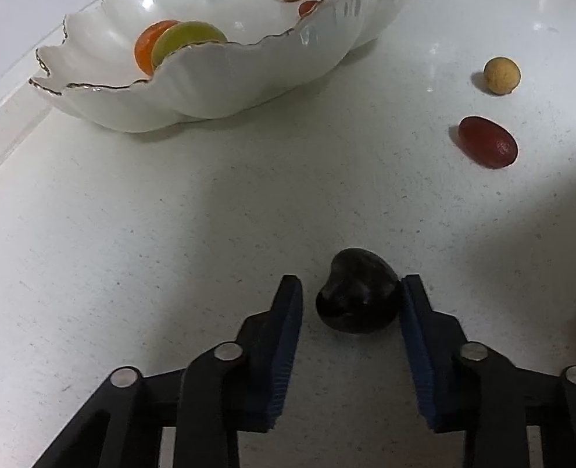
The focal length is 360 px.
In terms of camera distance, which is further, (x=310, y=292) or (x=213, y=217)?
(x=213, y=217)

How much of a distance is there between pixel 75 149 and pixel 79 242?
3.70 inches

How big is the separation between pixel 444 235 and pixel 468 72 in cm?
12.1

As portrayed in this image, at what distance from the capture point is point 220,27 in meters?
0.266

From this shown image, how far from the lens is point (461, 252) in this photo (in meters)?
0.129

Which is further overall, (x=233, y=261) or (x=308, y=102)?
(x=308, y=102)

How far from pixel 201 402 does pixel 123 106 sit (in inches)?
5.30

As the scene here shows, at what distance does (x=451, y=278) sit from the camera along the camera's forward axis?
4.92 inches

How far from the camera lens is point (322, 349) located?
12.4 cm

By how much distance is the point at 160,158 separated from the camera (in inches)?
7.84

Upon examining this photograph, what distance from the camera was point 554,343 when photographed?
0.100 m

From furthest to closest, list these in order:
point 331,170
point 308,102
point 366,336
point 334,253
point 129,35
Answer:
point 129,35 > point 308,102 > point 331,170 > point 334,253 > point 366,336

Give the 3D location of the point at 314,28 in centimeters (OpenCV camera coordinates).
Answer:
(0.9, -8.5, 13.1)

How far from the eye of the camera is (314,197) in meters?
0.160

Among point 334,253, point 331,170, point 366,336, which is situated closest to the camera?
point 366,336

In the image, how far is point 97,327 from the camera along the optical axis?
0.150 meters

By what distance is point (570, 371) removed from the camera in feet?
0.194

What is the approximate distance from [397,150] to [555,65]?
14.6cm

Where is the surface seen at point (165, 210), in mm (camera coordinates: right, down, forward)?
(-63, -11, 177)

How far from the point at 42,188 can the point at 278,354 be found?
0.232 meters

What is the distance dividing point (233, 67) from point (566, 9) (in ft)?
1.072

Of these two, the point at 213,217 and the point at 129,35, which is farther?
the point at 129,35

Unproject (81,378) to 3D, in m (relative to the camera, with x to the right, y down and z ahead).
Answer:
(-0.099, 0.069, 0.138)
